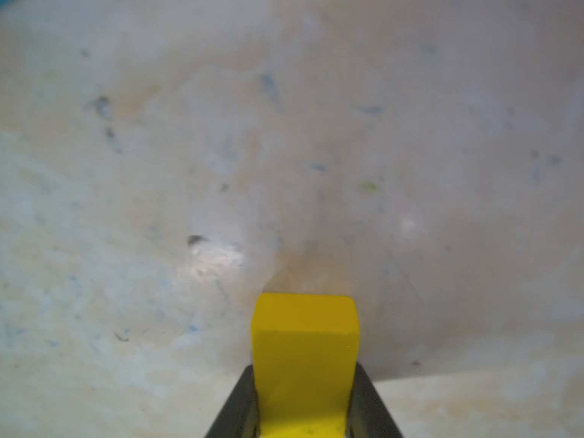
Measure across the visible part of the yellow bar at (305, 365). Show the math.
Physical size ≈ 2.9 cm
Opposite edges: (253, 365), (354, 365)
Apparent size = 354 - 253 = 101 px
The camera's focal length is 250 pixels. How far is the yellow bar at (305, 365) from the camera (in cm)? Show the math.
Depth = focal length * physical size / apparent size = 250 * 2.9 / 101 = 7.2 cm
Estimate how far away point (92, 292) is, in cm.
8.1
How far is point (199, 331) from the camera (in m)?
0.085
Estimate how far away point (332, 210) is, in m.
0.065
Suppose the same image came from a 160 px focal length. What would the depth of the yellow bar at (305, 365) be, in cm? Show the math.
Depth = focal length * physical size / apparent size = 160 * 2.9 / 101 = 4.6 cm
